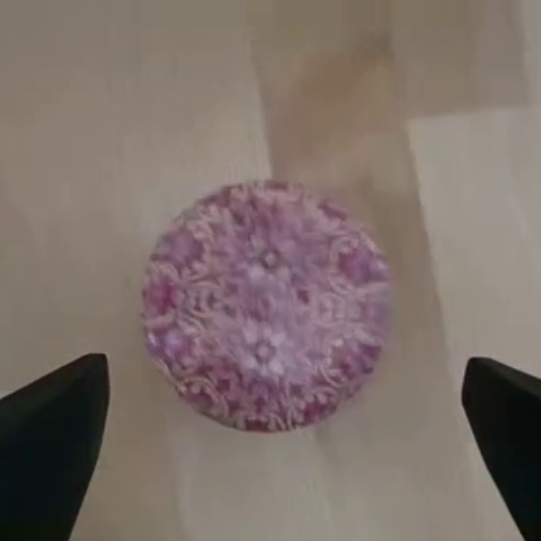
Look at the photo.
Prompt: From the tips of the fingers, how far forward along the approach axis is the pink patterned candle stick holder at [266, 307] (inches)?
Response: 1.0 inches.

Prompt: If I wanted my jaws lined up with the pink patterned candle stick holder, how far would I slide sideways (inches)?
Response: Left 0.2 inches.

